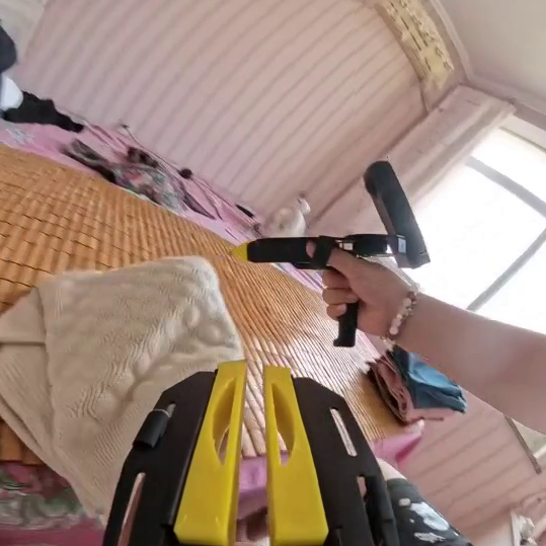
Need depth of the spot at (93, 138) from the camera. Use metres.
1.41 m

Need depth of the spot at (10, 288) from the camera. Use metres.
0.34 m

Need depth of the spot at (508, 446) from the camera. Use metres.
1.34 m

